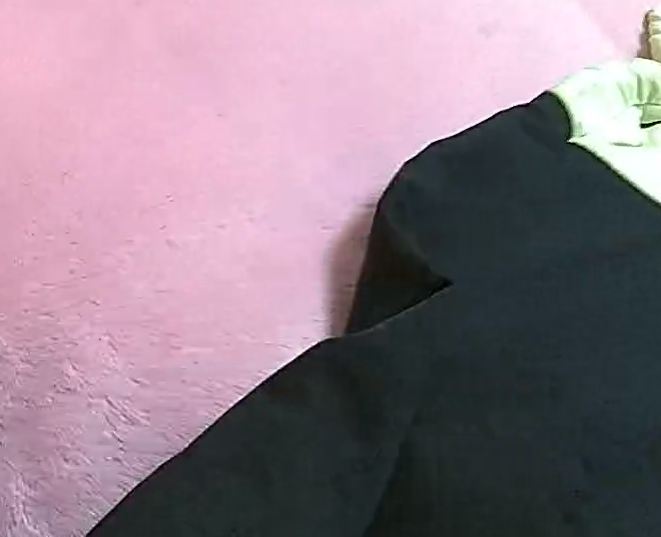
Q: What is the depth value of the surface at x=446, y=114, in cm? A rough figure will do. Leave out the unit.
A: 24
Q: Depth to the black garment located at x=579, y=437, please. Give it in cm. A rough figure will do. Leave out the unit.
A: 15
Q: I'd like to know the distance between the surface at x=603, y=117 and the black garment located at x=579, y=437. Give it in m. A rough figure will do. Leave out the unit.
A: 0.16
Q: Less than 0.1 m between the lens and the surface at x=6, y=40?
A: no
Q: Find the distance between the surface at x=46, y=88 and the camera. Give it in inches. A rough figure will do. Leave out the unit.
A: 7
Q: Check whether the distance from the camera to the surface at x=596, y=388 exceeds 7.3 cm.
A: yes
